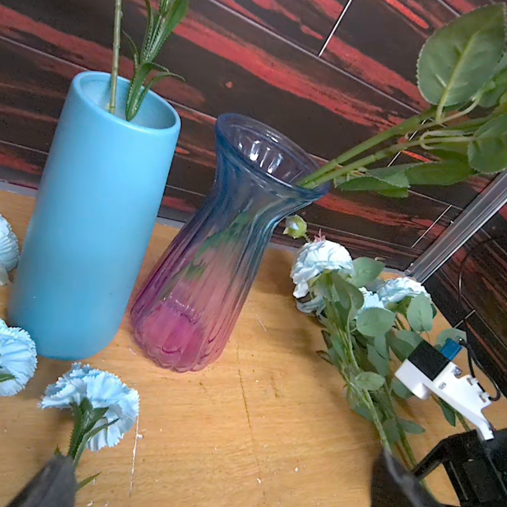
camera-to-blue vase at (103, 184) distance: 0.244m
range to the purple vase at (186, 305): 0.340m
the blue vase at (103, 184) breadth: 0.082m
